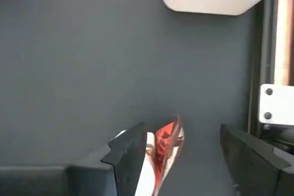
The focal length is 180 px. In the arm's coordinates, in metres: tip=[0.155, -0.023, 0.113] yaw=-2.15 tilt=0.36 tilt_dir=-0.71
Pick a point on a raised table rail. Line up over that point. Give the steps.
Raised table rail: at (276, 60)
Spot straight below the gripper: (171, 112)
Gap right in the picture ≈ 0.142 m
Gap up in the picture ≈ 0.071 m
Picture right, in the arm's axes = (cos(yaw), sin(yaw)) = (cos(-2.15), sin(-2.15)) = (-0.547, -0.837)
Picture up, in the arm's axes = (-sin(yaw), cos(yaw)) = (0.837, -0.547)
Move = gap right × picture right + gap up × picture up = 0.142 × (-0.547, -0.837) + 0.071 × (0.837, -0.547) = (-0.018, -0.158) m
Goal = tip + move = (0.155, -0.023) + (-0.018, -0.158) = (0.137, -0.181) m
Distance to move = √((-0.018)² + (-0.158)²) = 0.159 m
Lined up before the move (within 0.02 m)? 0.159 ≥ 0.02, so no
